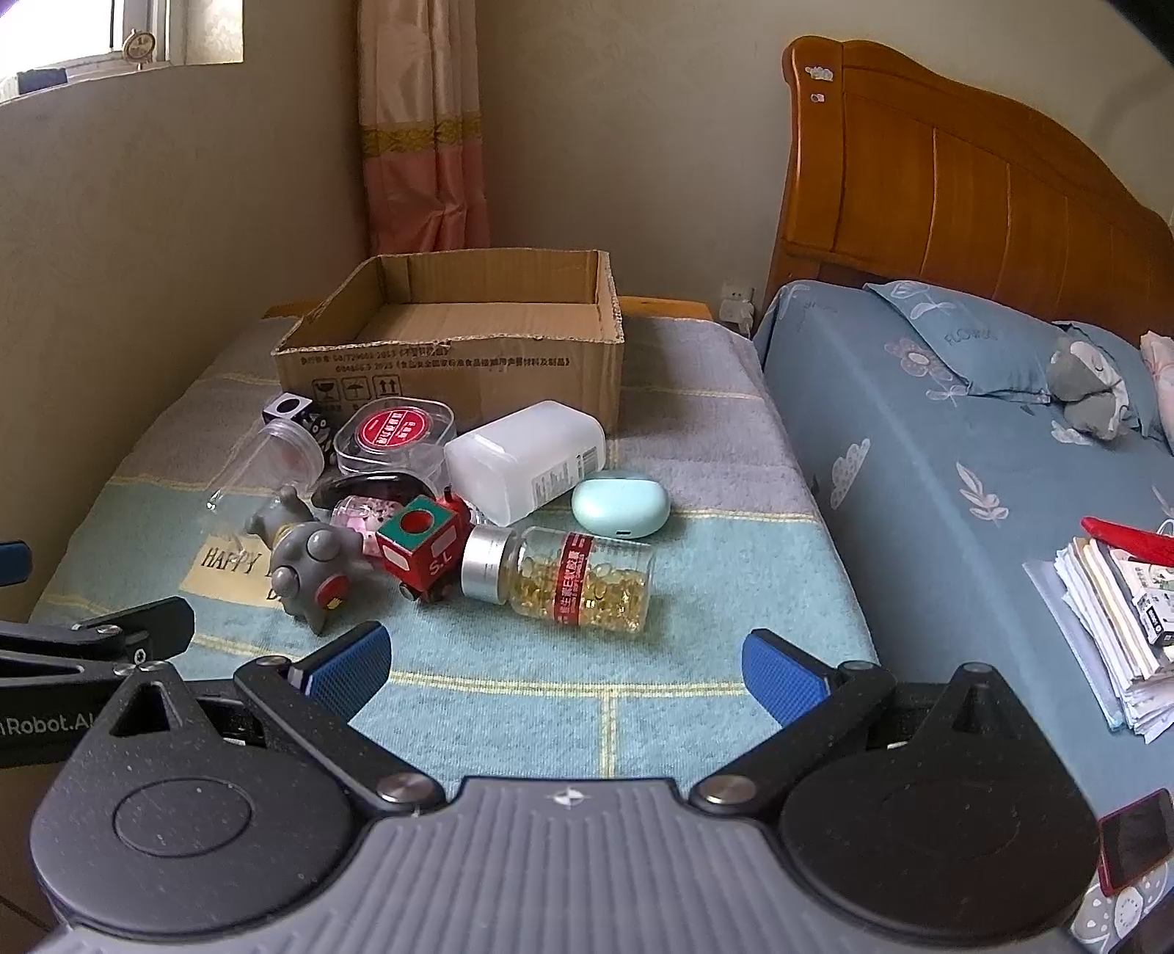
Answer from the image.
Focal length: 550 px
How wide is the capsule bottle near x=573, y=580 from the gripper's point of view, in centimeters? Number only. 4.4
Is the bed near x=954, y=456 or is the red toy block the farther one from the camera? bed
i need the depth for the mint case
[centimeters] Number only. 32.4
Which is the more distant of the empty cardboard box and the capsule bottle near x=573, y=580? empty cardboard box
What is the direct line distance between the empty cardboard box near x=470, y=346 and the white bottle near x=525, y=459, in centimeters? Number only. 9.6
